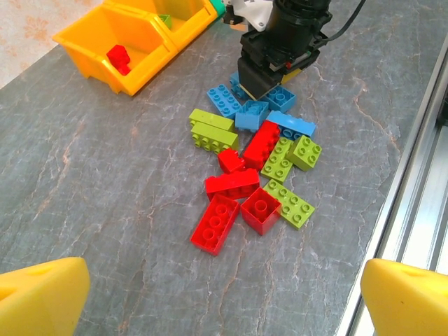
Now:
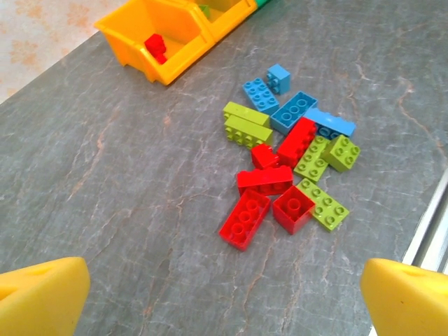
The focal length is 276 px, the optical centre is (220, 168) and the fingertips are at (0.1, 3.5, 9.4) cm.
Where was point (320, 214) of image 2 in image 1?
[287, 213]
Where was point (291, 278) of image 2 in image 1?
[263, 278]
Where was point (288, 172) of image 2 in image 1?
[254, 175]
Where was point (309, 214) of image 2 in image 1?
[277, 214]
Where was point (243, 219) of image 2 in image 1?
[213, 224]
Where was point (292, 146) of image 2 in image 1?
[257, 149]
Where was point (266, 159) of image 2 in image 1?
[233, 164]
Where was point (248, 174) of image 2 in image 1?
[216, 179]
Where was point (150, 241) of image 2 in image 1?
[122, 254]
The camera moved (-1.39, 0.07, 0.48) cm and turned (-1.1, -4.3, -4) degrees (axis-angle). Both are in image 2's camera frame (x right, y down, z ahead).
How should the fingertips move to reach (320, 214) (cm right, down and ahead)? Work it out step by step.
Same point in image 1: (287, 213)
Lens distortion: small
Corrected for the turn = (287, 213) rotated by (1.1, 4.3, 4) degrees = (306, 214)
Parallax in x = 306 - 320 = -14 px
Pixels from centre = 306 - 220 = 86 px
Depth = (focal length * move right - pixels from centre * move ahead) / parallax = (276 * (-1.39) - 86 * 0.48) / (-14) = (-383.64 - 41.28) / (-14) = -424.92 / (-14) = 30.4 cm
Right of the camera = (x - centre x) * depth / focal length = (320 - 220) * 30.4 / 276 = 11.0 cm
Down from the camera = (y - centre y) * depth / focal length = (214 - 168) * 30.4 / 276 = 5.1 cm
Offset = (right, down, depth) - fingertips = (11.0, 5.1, 30.4) - (0.1, 3.5, 9.4) = (10.9, 1.6, 21.0) cm
Is that point where the fingertips would close? no
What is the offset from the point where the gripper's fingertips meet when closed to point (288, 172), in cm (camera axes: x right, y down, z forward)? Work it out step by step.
Same point in image 1: (254, 175)
Lens distortion: small
Corrected for the turn = (254, 175) rotated by (1.1, 4.3, 4) degrees = (275, 173)
Parallax in x = 275 - 288 = -13 px
Pixels from centre = 275 - 220 = 55 px
Depth = (focal length * move right - pixels from centre * move ahead) / parallax = (276 * (-1.39) - 55 * 0.48) / (-13) = (-383.64 - 26.4) / (-13) = -410.04 / (-13) = 31.5 cm
Right of the camera = (x - centre x) * depth / focal length = (288 - 220) * 31.5 / 276 = 7.8 cm
Down from the camera = (y - centre y) * depth / focal length = (172 - 168) * 31.5 / 276 = 0.5 cm
Offset = (right, down, depth) - fingertips = (7.8, 0.5, 31.5) - (0.1, 3.5, 9.4) = (7.7, -3.0, 22.1) cm
Is that point where the fingertips would close? no
